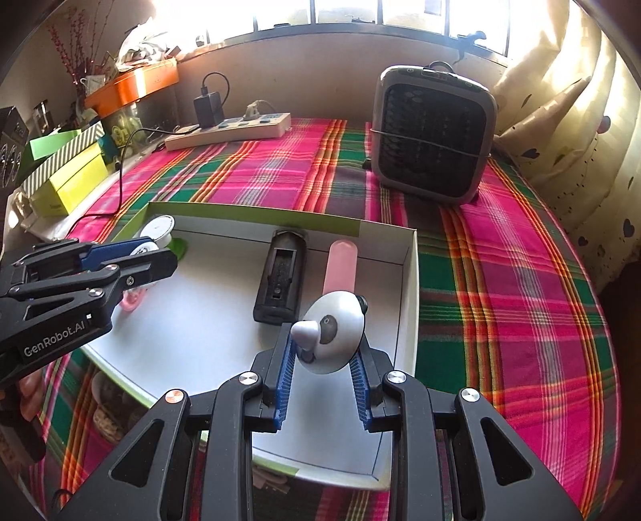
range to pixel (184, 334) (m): 0.145
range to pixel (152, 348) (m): 0.137
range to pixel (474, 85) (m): 0.135
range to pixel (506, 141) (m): 0.314
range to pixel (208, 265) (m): 0.183
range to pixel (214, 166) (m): 0.304
